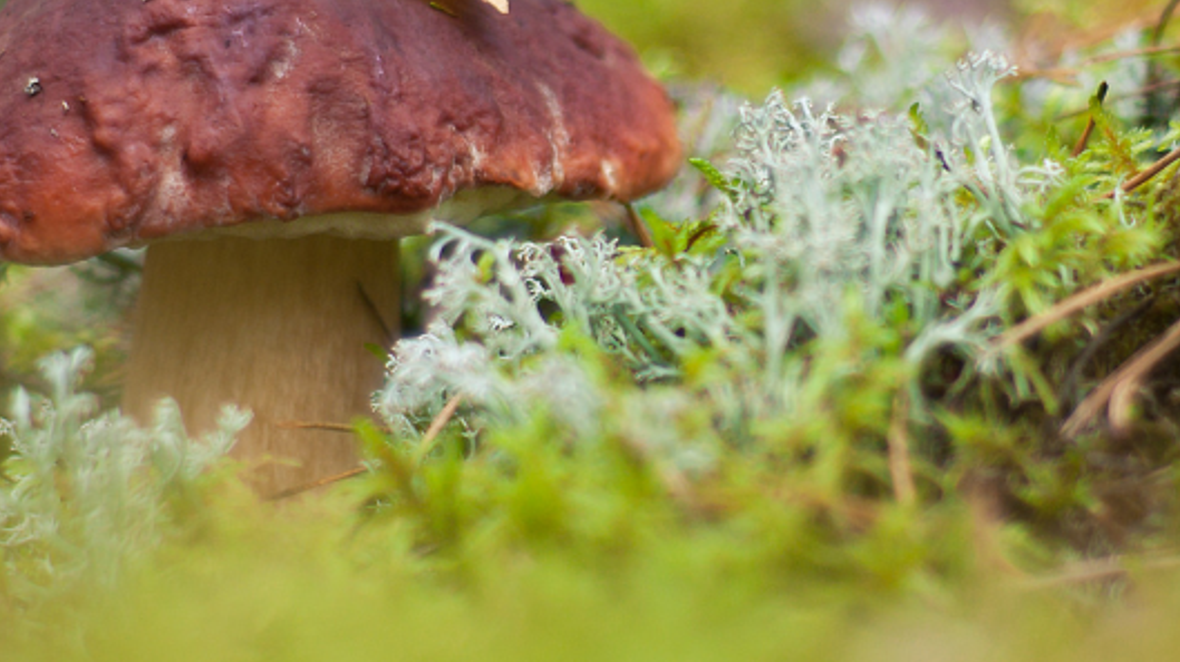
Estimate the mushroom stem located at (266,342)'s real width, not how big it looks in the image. 3.8 cm
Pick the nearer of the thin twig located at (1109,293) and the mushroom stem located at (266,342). the thin twig
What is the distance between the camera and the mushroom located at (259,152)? 18.4 cm
